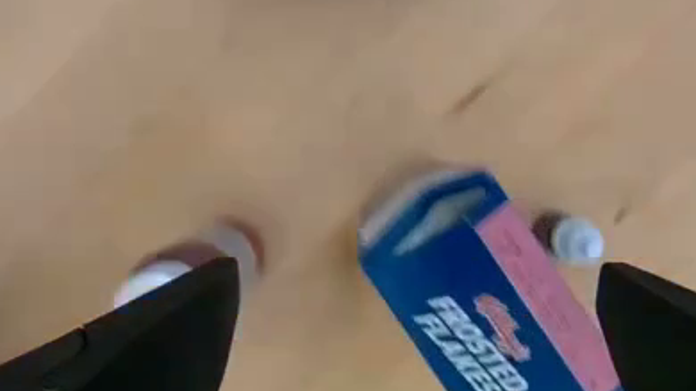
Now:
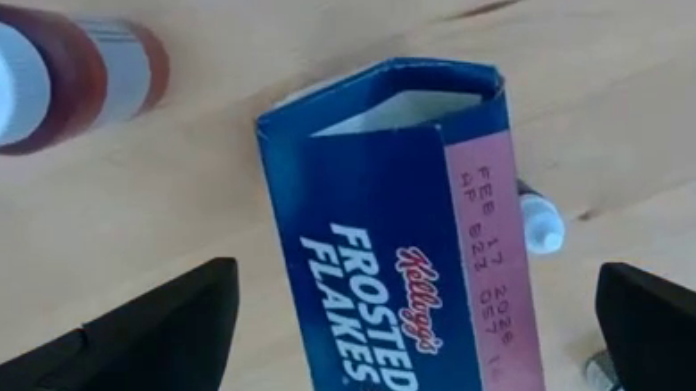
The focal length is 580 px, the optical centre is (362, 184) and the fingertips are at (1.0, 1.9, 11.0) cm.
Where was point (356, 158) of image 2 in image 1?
[426, 257]
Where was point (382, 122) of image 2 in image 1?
[432, 228]
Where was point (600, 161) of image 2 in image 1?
[610, 170]
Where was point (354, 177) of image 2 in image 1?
[429, 268]
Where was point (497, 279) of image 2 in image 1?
[544, 294]
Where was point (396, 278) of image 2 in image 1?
[481, 318]
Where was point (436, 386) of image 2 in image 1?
[539, 379]
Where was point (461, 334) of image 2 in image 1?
[538, 338]
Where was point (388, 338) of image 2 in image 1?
[493, 358]
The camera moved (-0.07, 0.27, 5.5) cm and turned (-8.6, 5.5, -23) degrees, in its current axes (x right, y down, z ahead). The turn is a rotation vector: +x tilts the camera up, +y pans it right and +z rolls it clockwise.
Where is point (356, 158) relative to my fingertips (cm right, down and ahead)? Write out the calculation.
Same point in image 1: (426, 257)
Lens distortion: small
With the camera's turn undone = (426, 257) rotated by (8.6, -5.5, 23) degrees = (355, 180)
Parallax in y = 180 - 158 = 22 px
Pixels from centre = 180 - 184 = -4 px
Depth = (focal length * move down - pixels from centre * move ahead) / parallax = (580 * 0.27 - (-4) * 5.5) / 22 = (156.6 - (-22)) / 22 = 178.6 / 22 = 8.1 cm
Right of the camera = (x - centre x) * depth / focal length = (356 - 362) * 8.1 / 580 = -0.1 cm
Down from the camera = (y - centre y) * depth / focal length = (158 - 184) * 8.1 / 580 = -0.4 cm
From the fingertips = (right, down, depth) - fingertips = (-0.1, -0.4, 8.1) - (1.0, 1.9, 11.0) = (-1.1, -2.3, -2.9) cm
Between the fingers? no
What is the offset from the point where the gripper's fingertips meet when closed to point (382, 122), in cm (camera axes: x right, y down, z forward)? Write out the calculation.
Same point in image 1: (432, 228)
Lens distortion: small
With the camera's turn undone = (432, 228) rotated by (8.6, -5.5, 23) degrees = (372, 156)
Parallax in y = 156 - 122 = 34 px
Pixels from centre = 156 - 184 = -28 px
Depth = (focal length * move down - pixels from centre * move ahead) / parallax = (580 * 0.27 - (-28) * 5.5) / 34 = (156.6 - (-154)) / 34 = 310.6 / 34 = 9.1 cm
Right of the camera = (x - centre x) * depth / focal length = (382 - 362) * 9.1 / 580 = 0.3 cm
Down from the camera = (y - centre y) * depth / focal length = (122 - 184) * 9.1 / 580 = -1.0 cm
From the fingertips = (right, down, depth) - fingertips = (0.3, -1.0, 9.1) - (1.0, 1.9, 11.0) = (-0.7, -2.9, -1.9) cm
Between the fingers? no
